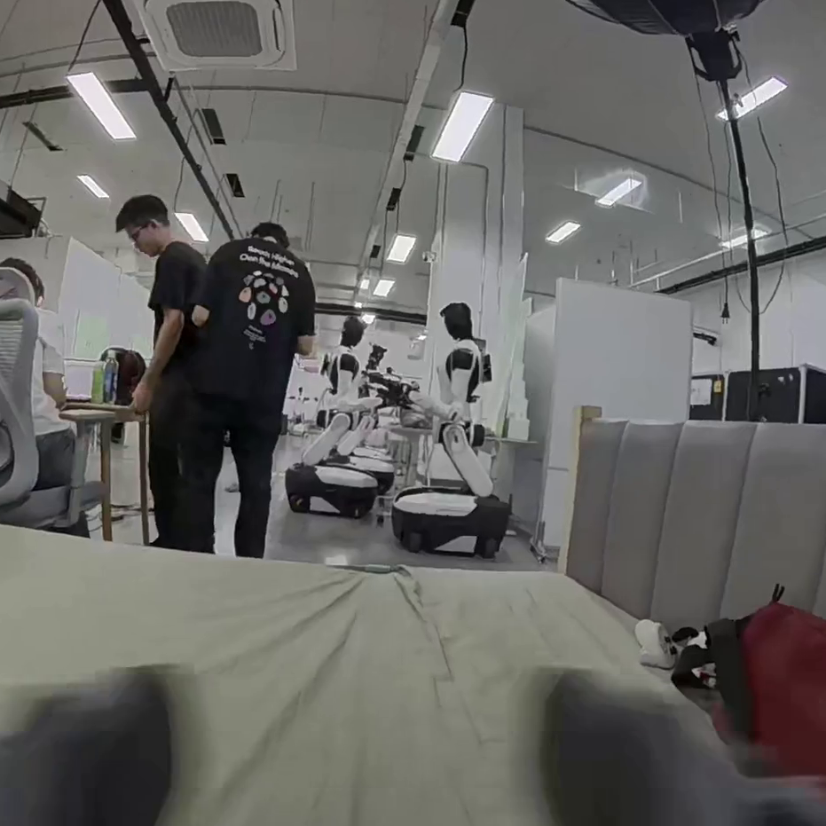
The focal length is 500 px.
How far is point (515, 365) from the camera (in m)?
3.635
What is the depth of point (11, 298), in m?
1.184
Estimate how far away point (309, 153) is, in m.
6.238
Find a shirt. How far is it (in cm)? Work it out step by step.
Position in the image: (261, 298)
Edge pixels: (203, 306), (301, 337)
Apparent size = sqrt((301 - 203)^2 + (337 - 306)^2) = 103 px
True size: about 39.2 cm
Depth = focal length * true size / apparent size = 500 * 39.2 / 103 = 190.3 cm
